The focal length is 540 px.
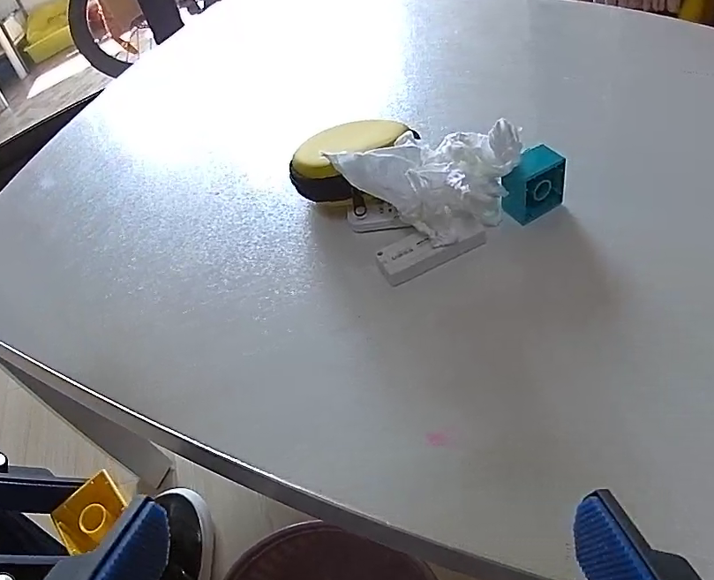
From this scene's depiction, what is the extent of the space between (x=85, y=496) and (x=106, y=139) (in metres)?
0.39

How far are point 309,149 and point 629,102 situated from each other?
23.5cm

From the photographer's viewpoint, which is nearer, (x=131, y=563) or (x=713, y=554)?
(x=131, y=563)

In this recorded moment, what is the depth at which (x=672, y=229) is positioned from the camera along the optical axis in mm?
264

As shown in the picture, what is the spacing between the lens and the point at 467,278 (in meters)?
0.27

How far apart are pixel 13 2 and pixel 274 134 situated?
119.35 inches

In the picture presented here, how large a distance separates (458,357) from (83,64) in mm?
2453

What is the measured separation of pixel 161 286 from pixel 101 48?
1.59 metres

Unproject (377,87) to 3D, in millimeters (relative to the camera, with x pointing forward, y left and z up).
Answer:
(413, -15, 162)

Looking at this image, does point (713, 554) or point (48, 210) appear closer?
point (713, 554)

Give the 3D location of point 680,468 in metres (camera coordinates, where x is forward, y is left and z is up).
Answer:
(0.184, -0.132, -0.069)

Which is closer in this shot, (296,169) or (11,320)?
(296,169)

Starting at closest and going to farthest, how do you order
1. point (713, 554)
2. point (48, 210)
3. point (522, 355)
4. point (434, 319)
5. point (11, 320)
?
1. point (713, 554)
2. point (522, 355)
3. point (434, 319)
4. point (11, 320)
5. point (48, 210)

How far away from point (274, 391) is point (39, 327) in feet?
0.62

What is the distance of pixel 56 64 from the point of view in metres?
2.23

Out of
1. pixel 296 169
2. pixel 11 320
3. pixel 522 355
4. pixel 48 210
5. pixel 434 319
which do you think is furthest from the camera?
pixel 48 210

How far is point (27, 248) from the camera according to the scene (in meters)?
0.39

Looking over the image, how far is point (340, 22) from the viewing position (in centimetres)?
52.8

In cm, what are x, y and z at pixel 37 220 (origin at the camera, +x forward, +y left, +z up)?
(41.0, 27.5, 6.7)

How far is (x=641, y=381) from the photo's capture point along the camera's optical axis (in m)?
0.21

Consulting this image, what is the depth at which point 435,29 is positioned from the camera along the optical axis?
1.550 feet

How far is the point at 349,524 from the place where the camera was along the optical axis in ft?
0.70

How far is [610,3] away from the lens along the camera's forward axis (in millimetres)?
1179
